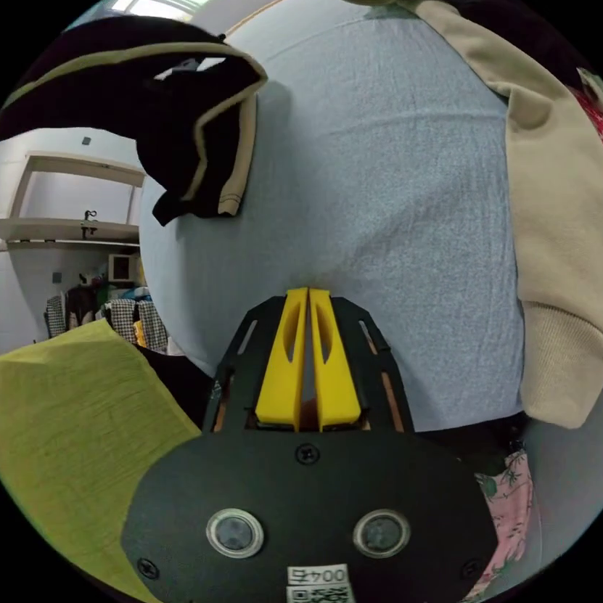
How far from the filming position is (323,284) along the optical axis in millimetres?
144

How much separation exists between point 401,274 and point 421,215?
0.040m

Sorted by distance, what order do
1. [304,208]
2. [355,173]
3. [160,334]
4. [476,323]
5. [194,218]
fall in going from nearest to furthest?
[476,323], [355,173], [304,208], [194,218], [160,334]

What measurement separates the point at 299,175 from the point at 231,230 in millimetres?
92

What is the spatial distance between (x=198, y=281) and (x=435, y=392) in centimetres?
27.2

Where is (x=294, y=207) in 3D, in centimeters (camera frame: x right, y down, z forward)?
(-0.6, -7.7, 15.5)

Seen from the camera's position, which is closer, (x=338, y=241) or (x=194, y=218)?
(x=338, y=241)

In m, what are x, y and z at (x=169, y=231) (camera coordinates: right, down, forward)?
(-0.234, -0.122, 0.301)

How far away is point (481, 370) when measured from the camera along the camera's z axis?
0.088 metres

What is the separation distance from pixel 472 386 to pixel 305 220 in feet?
0.545

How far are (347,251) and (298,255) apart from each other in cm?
4.0

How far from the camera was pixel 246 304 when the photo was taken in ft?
0.626

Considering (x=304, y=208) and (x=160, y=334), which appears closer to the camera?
(x=304, y=208)

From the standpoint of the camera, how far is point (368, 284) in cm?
12.6

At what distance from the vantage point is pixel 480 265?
8.7cm

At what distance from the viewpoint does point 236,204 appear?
0.181 metres

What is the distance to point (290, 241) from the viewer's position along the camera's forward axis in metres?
0.158

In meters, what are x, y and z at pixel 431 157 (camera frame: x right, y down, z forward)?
(0.085, -0.096, 0.095)

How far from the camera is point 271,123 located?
166mm

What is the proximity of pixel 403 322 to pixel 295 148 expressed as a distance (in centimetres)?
17.0

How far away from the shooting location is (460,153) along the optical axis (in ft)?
0.273

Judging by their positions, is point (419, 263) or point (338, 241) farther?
point (338, 241)

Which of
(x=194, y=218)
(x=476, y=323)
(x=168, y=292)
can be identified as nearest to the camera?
(x=476, y=323)
